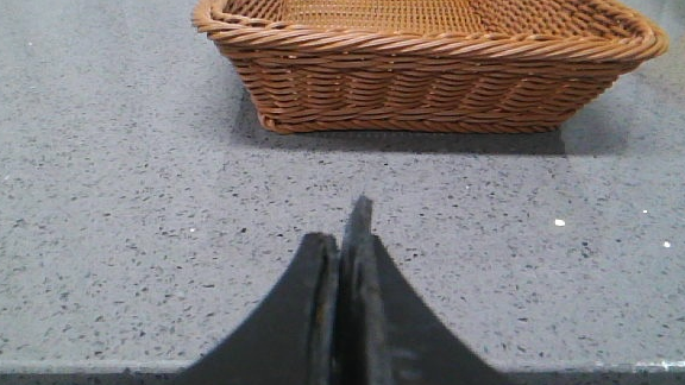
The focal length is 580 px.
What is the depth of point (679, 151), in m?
0.328
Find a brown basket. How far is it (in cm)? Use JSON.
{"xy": [431, 40], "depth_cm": 27.2}
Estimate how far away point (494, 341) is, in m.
0.196
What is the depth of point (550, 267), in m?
0.232
